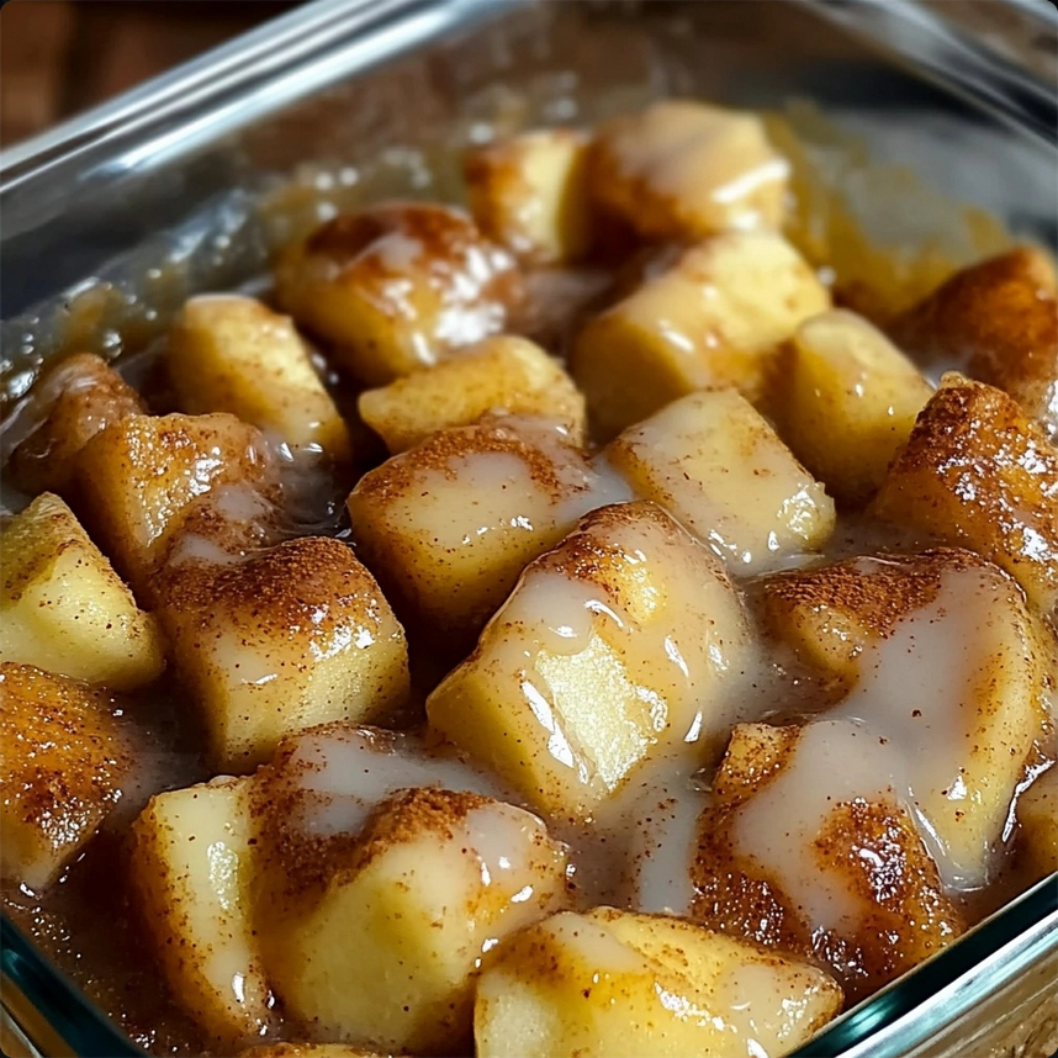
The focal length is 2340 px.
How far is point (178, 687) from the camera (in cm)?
28.6
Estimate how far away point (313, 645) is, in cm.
27.5
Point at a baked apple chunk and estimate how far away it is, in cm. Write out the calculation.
Pixel: (932, 683)
Opposite edges: (863, 557), (992, 876)
Size in the image = sqrt((992 - 863)^2 + (876 - 557)^2) = 344 px
Real size: about 4.0 cm
Depth = focal length * real size / size in the image = 2340 * 4.0 / 344 = 27.2 cm
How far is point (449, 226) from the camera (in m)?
0.354
